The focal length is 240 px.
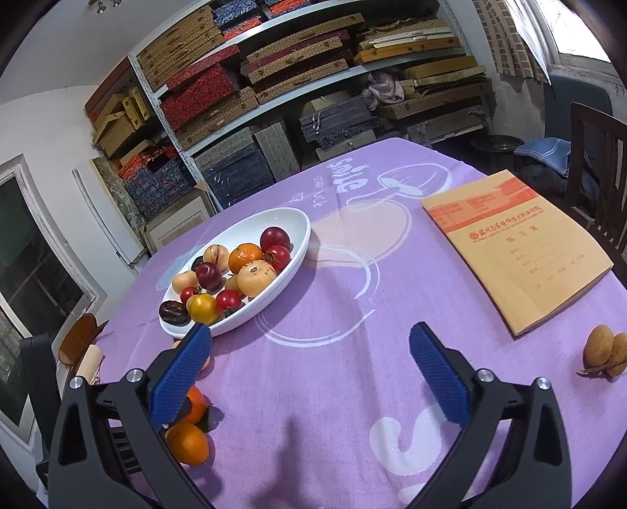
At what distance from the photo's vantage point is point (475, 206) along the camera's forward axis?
232mm

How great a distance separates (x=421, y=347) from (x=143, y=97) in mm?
1840

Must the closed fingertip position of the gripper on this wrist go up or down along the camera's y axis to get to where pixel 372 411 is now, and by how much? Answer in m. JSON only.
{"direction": "down", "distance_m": 0.066}

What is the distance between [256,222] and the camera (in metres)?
0.413

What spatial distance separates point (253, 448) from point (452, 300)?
0.198 metres

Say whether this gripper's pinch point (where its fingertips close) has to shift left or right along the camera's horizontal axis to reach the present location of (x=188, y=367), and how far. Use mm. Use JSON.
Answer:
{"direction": "left", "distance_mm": 51}

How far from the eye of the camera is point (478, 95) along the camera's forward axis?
88.7 cm

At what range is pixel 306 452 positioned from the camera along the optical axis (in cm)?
12.5

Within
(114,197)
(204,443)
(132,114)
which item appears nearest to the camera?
(204,443)

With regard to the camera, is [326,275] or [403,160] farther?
[403,160]

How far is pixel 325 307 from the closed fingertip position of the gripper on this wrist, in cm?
10.3

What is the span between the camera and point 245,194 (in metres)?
1.427

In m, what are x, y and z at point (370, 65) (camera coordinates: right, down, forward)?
(0.330, -1.045, 0.968)

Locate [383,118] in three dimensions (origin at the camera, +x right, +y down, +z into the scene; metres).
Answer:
(0.432, -0.815, 1.186)

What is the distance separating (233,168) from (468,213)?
1.361 metres

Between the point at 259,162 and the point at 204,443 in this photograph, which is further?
the point at 259,162

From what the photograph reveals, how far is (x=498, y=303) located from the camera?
138 millimetres

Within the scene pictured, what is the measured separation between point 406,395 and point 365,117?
1.379 metres

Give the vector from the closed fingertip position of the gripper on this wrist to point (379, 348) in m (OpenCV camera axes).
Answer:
(0.053, 0.033, 0.042)

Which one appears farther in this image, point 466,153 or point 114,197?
point 114,197

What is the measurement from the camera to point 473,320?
148 millimetres

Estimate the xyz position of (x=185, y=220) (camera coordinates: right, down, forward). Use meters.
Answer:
(-0.789, -0.239, 1.375)

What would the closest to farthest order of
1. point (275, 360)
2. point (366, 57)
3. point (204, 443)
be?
point (204, 443) < point (275, 360) < point (366, 57)

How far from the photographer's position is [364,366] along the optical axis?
0.164 m

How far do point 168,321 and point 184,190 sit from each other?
1422mm

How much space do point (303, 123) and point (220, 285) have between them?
1.160 m

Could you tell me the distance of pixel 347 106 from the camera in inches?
44.82
